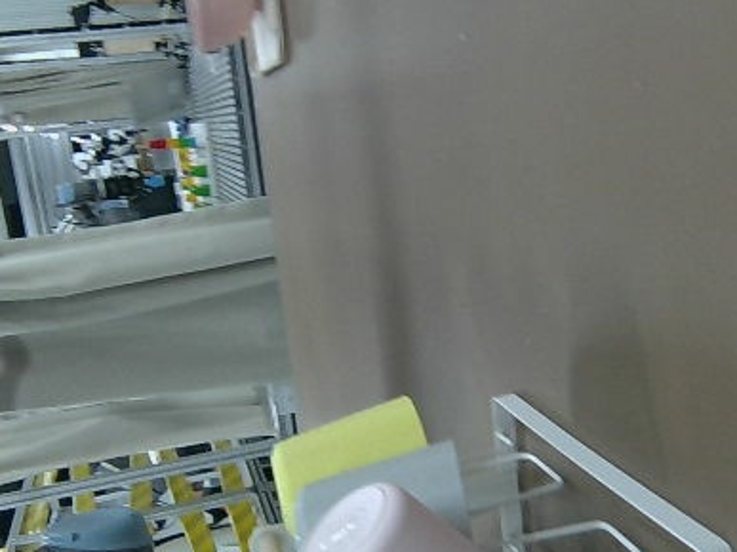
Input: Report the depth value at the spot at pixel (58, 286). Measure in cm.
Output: 199.8 cm
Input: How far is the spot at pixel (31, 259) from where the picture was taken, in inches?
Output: 78.8 in
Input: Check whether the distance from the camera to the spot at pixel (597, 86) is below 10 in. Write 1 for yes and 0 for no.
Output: 0
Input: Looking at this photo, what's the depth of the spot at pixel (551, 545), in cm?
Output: 53.5 cm
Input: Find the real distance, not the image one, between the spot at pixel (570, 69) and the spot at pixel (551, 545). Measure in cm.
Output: 28.8 cm
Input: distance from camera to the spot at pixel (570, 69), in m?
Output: 0.431 m
